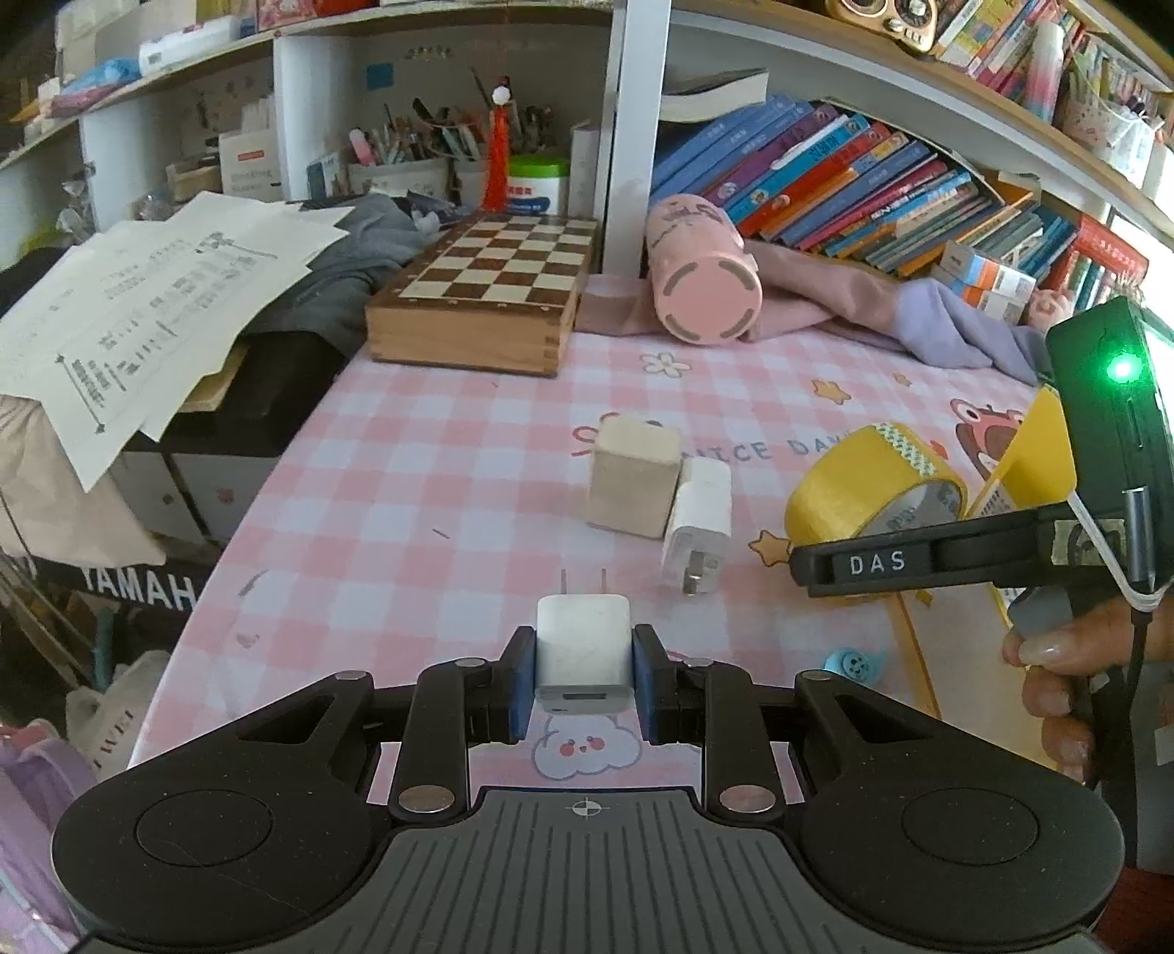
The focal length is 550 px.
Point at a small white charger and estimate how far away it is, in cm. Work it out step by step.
Position in the image: (584, 646)
Edges: (583, 595), (584, 714)
Span in pixels = √((584 - 583)² + (714 - 595)²) = 119 px
True span ≈ 3.1 cm
Distance = focal length × true span / span in pixels = 550 × 3.1 / 119 = 14.3 cm
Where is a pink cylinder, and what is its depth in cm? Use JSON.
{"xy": [705, 276], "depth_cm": 39.4}
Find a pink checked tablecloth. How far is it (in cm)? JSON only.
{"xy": [412, 478], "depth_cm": 30.5}
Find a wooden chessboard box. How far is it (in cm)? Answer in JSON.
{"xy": [485, 294], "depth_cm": 37.6}
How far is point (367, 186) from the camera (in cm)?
59.1
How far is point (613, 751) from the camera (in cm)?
20.5
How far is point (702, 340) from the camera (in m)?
0.438
